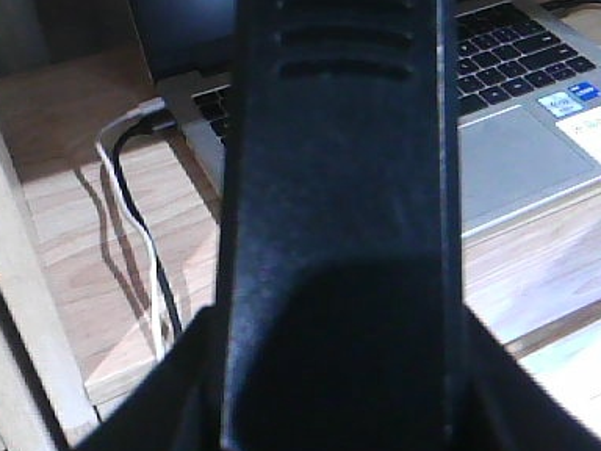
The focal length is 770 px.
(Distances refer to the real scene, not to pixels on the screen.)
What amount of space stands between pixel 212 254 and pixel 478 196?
0.163 metres

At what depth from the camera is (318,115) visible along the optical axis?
0.330 ft

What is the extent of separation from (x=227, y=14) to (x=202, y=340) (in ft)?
1.571

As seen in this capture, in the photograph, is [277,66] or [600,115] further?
[600,115]

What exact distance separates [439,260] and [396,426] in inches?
0.81

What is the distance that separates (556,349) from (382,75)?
0.555 meters

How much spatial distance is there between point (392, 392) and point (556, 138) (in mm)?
436

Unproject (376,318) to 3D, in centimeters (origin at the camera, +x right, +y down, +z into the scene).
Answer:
(0.9, 1.1, 9.6)

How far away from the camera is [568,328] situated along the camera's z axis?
609mm

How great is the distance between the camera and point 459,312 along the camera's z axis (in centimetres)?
9.7

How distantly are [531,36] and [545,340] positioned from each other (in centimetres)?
23.5

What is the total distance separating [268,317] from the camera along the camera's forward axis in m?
0.096

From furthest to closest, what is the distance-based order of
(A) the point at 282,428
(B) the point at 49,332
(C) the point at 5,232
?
1. (B) the point at 49,332
2. (C) the point at 5,232
3. (A) the point at 282,428

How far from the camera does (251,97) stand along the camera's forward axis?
0.332 ft

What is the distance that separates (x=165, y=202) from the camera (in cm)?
48.1

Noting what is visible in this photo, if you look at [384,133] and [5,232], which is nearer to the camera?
[384,133]

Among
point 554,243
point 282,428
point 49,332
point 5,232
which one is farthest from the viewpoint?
point 554,243

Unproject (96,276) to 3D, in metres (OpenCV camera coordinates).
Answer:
(-0.114, 0.028, 0.443)

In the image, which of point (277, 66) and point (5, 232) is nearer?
point (277, 66)

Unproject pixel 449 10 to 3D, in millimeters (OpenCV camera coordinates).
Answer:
(21, -30, 104)

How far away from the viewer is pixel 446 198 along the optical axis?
0.099 meters

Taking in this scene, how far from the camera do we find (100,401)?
0.403 m

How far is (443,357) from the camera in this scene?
0.095 metres
